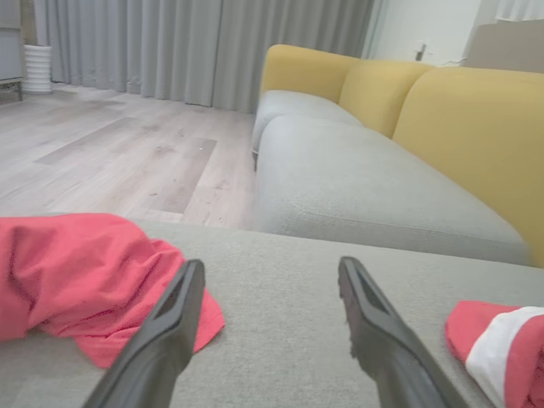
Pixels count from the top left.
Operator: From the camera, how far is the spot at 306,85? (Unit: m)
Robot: 2.852 m
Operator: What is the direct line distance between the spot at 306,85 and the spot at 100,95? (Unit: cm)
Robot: 189.4 cm
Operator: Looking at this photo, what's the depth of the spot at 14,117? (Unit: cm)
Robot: 215.8 cm
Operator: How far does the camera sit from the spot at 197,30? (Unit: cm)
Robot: 347.2 cm
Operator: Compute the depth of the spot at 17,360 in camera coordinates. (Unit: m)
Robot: 0.223 m
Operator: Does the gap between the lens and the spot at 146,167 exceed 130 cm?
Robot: Yes
